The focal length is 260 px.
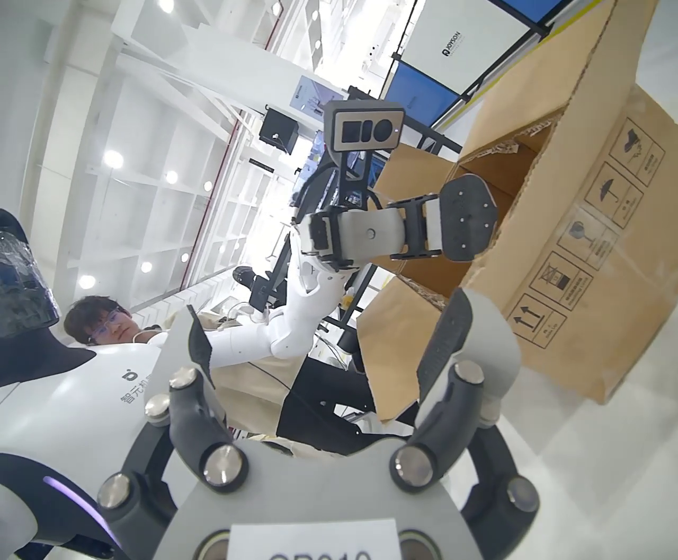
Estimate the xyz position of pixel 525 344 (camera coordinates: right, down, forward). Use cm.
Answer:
(17.0, 5.6, 21.9)

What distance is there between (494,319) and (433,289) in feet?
1.462

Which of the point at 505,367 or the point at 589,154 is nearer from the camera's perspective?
the point at 505,367

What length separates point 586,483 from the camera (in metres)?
0.217

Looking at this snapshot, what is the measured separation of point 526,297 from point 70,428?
52.1 cm

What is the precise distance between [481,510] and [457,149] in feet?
3.435

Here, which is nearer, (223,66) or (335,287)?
(335,287)

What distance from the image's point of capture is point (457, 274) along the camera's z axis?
1.631 ft

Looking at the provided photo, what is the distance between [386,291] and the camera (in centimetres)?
48.8

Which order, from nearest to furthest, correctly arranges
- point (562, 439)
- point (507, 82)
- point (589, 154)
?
point (589, 154) < point (562, 439) < point (507, 82)

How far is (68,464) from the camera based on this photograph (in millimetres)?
269

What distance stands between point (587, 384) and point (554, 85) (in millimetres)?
311

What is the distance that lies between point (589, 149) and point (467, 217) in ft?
0.398

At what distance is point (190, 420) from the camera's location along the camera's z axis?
6.5cm

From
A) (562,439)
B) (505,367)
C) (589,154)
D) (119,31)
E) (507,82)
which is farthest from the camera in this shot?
(119,31)

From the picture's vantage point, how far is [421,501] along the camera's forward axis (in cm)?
5.3

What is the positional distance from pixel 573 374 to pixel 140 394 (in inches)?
20.68

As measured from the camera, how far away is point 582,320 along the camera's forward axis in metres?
0.212

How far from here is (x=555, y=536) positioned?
217mm

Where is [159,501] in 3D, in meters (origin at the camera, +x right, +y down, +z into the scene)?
(-0.044, 0.057, 0.063)

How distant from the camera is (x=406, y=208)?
0.715ft

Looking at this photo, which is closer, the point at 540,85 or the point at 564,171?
the point at 564,171

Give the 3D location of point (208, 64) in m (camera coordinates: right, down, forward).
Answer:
(-1.773, -3.101, 3.466)
